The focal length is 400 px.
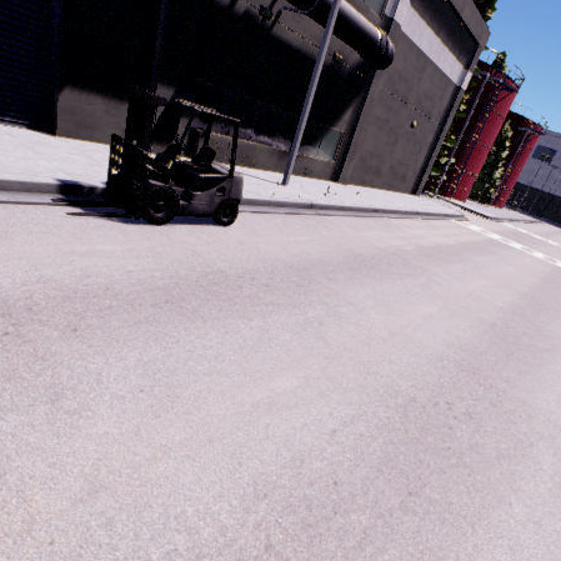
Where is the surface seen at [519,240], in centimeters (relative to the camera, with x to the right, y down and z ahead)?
(1700, -280, 2735)

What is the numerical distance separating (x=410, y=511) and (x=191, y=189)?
23.1 feet

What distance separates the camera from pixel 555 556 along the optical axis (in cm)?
319

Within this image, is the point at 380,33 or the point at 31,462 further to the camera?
the point at 380,33

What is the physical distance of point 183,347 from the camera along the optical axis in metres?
4.62

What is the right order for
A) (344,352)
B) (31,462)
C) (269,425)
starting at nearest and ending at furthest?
(31,462)
(269,425)
(344,352)

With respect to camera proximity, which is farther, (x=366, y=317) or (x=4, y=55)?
(x=4, y=55)

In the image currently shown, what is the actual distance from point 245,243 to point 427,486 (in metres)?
6.20

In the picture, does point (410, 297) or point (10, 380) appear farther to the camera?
point (410, 297)

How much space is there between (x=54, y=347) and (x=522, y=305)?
37.9 feet

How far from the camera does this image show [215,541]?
2.64 metres

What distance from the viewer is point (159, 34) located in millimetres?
11868

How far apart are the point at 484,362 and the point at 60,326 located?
6.30 metres

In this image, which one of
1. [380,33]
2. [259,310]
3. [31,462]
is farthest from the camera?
[380,33]

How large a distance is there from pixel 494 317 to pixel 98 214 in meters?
8.68

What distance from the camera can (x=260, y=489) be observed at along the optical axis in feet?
10.2

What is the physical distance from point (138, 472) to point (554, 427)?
5.48m

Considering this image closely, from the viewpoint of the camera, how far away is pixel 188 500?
2.88 meters

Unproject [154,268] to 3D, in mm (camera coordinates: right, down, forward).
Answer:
(-1896, -162, 6328)

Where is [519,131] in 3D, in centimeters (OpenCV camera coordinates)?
(3375, -2080, 5552)

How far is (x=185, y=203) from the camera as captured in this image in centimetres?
837

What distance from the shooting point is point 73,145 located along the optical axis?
10862mm

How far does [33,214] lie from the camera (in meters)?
6.88
